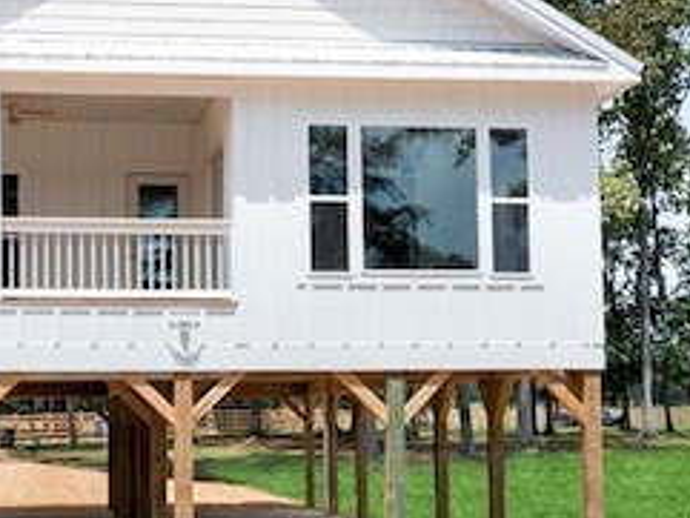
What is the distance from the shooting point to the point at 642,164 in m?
51.9

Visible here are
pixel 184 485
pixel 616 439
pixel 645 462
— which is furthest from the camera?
pixel 616 439

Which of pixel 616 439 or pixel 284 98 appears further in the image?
pixel 616 439

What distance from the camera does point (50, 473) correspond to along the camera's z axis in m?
36.0

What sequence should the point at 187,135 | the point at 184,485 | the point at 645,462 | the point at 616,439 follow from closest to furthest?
the point at 184,485 → the point at 187,135 → the point at 645,462 → the point at 616,439

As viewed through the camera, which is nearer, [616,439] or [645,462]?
[645,462]

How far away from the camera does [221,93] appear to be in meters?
15.1

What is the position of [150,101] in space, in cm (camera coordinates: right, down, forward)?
(-216, -174, 1656)

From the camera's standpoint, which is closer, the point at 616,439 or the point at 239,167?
the point at 239,167

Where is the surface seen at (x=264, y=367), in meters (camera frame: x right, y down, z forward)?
(-0.81, 1.09, 14.98)

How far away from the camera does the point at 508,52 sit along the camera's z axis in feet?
51.6

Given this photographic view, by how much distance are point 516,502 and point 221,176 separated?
38.9 feet

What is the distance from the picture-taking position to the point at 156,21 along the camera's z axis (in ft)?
50.2

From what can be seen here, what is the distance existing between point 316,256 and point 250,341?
43.7 inches

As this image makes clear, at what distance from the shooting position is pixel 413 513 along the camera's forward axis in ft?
91.1

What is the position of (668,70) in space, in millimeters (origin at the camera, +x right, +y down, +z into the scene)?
(10453, -6103, 49735)

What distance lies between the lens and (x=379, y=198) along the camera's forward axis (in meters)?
15.4

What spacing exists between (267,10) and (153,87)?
1.52m

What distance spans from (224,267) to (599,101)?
438cm

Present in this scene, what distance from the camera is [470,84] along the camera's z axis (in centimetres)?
1552

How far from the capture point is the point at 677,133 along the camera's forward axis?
170 feet

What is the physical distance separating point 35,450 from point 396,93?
3307 centimetres

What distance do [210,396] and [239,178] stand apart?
2.24 metres
